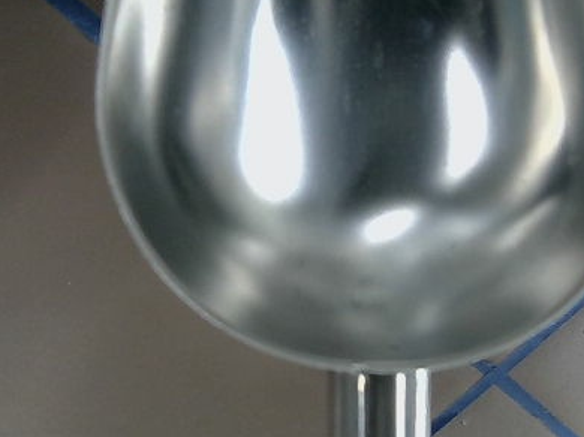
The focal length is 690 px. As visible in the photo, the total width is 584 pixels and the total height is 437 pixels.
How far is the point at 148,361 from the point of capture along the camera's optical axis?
0.37 meters

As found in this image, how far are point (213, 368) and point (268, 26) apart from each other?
275 millimetres

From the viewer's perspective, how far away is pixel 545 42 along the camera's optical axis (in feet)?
0.45

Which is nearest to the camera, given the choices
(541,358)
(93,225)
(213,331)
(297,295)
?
(297,295)

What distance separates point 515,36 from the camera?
13.6cm

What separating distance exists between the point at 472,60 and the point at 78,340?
0.925 ft

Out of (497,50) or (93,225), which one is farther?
(93,225)

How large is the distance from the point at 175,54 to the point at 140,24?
0.01m

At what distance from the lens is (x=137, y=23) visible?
0.462 ft

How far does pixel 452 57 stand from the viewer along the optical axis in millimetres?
134

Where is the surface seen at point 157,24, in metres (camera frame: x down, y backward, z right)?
(-0.038, -0.139, -0.026)

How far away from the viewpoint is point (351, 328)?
12.0cm

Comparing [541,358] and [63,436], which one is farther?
[541,358]

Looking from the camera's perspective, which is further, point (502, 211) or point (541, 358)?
point (541, 358)

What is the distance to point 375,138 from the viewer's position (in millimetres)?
129

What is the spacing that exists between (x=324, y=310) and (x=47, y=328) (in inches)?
10.47

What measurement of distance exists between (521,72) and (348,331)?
0.200ft

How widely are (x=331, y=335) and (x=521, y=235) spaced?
41 mm

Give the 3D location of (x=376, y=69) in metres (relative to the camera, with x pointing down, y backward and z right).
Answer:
(-0.028, -0.131, 0.016)

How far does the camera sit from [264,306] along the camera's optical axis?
12.5cm

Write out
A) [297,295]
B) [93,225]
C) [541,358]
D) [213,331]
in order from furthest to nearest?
[541,358] → [213,331] → [93,225] → [297,295]

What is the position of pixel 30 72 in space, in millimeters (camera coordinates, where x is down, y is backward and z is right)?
(-62, -303, -111)

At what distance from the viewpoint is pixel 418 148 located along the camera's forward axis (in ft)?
0.43
